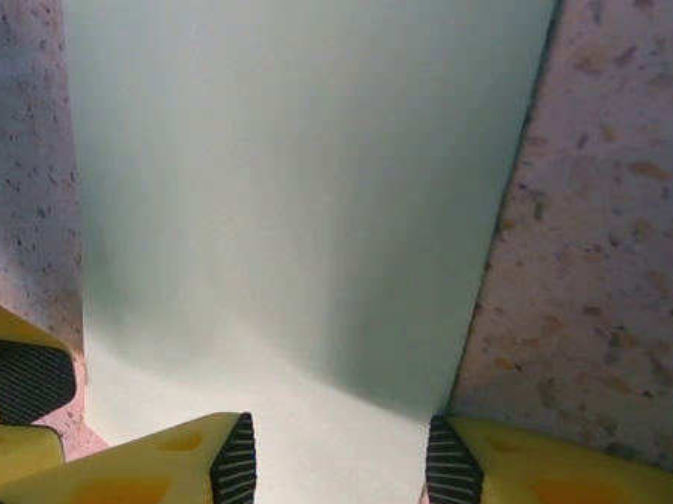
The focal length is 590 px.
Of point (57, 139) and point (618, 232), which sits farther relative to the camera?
point (57, 139)

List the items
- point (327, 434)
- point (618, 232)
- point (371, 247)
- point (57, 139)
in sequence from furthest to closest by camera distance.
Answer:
point (57, 139)
point (327, 434)
point (371, 247)
point (618, 232)

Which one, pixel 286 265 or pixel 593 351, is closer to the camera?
pixel 593 351

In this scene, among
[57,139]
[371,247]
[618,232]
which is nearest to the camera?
[618,232]

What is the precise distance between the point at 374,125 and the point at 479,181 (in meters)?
0.017

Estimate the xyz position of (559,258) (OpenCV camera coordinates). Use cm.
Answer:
(2.7, 0.1, 7.1)

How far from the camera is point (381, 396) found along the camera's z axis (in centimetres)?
9.9

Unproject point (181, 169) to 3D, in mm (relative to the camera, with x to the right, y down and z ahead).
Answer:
(-30, -16, 112)

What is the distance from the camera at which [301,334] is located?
0.107m

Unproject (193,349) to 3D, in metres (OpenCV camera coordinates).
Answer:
(-0.032, 0.022, 0.132)

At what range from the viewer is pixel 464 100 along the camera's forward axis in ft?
0.234

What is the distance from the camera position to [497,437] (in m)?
0.080

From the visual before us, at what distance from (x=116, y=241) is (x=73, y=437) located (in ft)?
0.327

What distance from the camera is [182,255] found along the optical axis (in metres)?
0.122

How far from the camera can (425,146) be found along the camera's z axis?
3.04 inches

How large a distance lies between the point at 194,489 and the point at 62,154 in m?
0.102

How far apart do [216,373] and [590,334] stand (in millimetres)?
83

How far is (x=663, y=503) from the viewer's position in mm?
63

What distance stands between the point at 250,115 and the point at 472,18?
4.1 cm

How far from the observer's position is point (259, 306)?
0.111 meters

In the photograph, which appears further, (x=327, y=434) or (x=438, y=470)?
(x=327, y=434)

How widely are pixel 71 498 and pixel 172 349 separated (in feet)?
0.239

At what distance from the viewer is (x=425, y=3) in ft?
0.230
